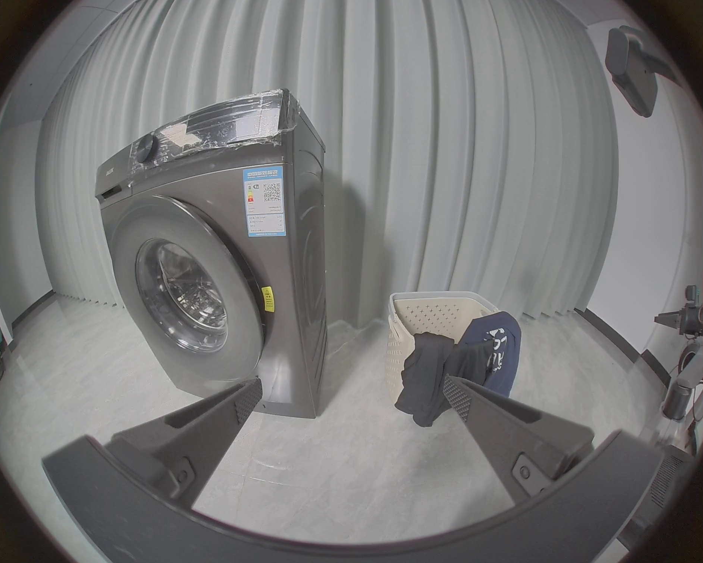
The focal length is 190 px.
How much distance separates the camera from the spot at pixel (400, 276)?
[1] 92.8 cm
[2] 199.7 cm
[1] 92.8 cm
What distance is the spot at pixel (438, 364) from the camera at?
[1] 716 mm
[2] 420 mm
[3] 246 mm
[2] 420 mm
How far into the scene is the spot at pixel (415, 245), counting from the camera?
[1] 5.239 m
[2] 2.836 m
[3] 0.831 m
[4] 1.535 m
[3] 0.831 m
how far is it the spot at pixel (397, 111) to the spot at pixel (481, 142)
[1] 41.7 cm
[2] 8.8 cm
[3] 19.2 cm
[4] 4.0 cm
[1] 41.7 cm
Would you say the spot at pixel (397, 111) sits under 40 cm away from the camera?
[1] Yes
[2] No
[2] No
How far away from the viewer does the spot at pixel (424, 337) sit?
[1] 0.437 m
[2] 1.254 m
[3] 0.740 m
[1] 0.437 m
